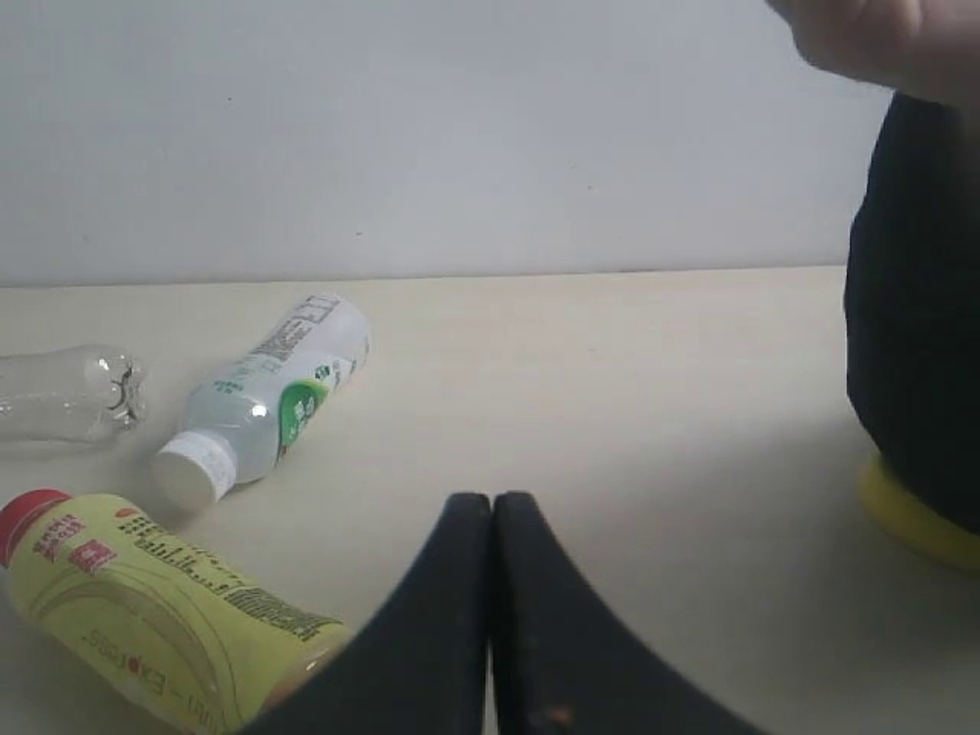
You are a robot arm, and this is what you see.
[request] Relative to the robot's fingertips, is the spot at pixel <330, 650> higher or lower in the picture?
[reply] Lower.
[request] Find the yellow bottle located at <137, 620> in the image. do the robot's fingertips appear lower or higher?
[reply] Higher.
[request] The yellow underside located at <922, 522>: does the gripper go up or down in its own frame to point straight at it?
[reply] Down.
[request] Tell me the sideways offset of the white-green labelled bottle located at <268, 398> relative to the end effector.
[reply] 4.8 inches to the left.
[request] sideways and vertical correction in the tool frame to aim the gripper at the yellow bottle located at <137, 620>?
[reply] 5.2 inches to the left, 5.2 inches down.
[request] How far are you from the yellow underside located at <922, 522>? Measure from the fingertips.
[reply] ~13.7 inches.
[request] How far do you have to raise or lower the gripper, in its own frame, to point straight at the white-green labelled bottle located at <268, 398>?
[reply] 4.5 inches down.
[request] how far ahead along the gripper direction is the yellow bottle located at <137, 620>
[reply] ~5.4 inches.
